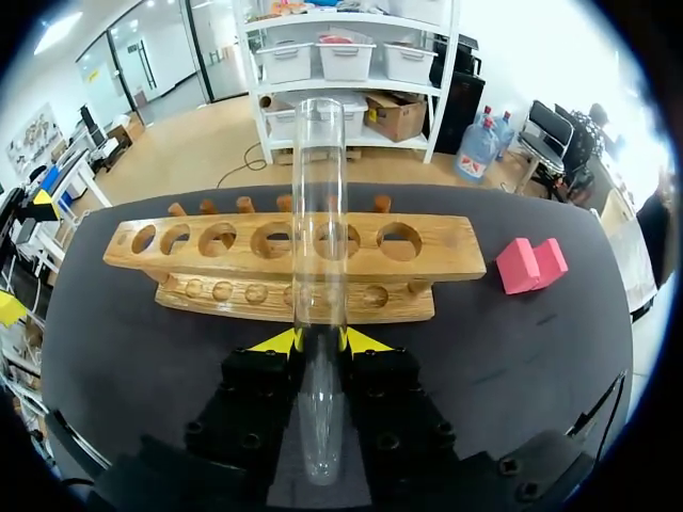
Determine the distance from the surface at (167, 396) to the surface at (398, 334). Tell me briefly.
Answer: Looks like 20.5 cm.
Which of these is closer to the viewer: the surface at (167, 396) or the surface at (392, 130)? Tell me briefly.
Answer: Closer: the surface at (167, 396)
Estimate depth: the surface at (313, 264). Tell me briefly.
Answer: Maybe 8.8 cm.
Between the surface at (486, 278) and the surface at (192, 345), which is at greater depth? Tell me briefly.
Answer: I'd go with the surface at (486, 278).
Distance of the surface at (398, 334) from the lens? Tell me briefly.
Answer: It's 15.8 cm away.
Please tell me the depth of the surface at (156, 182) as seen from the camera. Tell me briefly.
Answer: It's about 155.8 cm away.
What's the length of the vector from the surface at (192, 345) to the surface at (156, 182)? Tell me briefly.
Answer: ~212.3 cm
